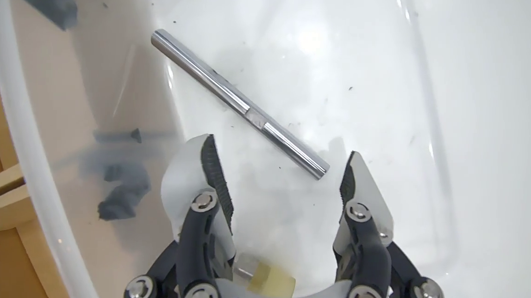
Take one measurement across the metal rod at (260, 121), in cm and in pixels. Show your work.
Actual size ≈ 16.1 cm
Edge pixels: (153, 32), (325, 174)
Size in pixels = sqrt((325 - 153)^2 + (174 - 32)^2) = 223 px
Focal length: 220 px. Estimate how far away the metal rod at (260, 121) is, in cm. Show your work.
Distance = focal length * actual size / size in pixels = 220 * 16.1 / 223 = 15.9 cm
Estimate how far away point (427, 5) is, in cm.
13.7
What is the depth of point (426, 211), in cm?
15.3
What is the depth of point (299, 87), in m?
0.153
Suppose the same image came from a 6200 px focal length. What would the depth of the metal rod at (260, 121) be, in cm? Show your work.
Distance = focal length * actual size / size in pixels = 6200 * 16.1 / 223 = 447.6 cm
